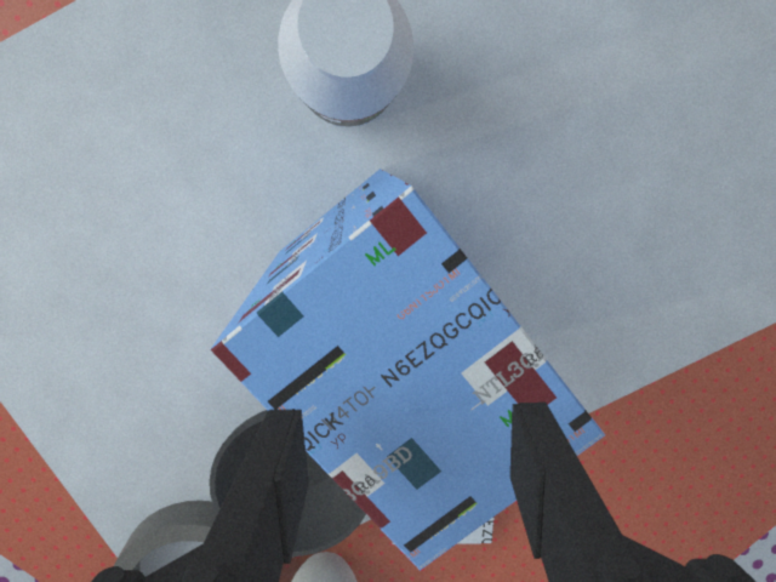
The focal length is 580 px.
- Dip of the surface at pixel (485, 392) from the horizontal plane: 0 degrees
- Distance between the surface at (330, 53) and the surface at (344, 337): 3.6 inches
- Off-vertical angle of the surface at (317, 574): 7 degrees
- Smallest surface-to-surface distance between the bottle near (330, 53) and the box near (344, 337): 1.0 inches
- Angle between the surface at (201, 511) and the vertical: 0 degrees
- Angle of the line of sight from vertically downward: 14 degrees
